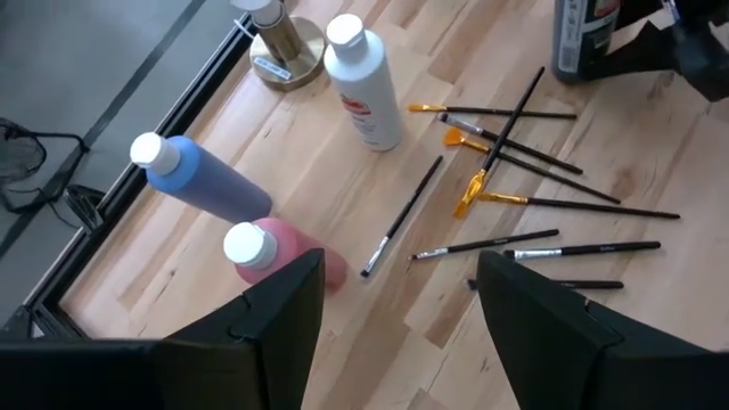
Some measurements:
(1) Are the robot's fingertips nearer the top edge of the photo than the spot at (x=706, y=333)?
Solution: yes
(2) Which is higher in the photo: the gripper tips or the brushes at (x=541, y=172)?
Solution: the brushes at (x=541, y=172)
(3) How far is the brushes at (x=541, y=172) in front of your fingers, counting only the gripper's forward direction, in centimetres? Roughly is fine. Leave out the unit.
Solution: 26
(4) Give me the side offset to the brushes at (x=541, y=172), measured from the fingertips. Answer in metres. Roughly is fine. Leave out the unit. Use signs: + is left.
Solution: -0.16
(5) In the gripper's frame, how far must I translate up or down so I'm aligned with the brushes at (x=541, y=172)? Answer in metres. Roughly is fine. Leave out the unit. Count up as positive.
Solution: -0.04
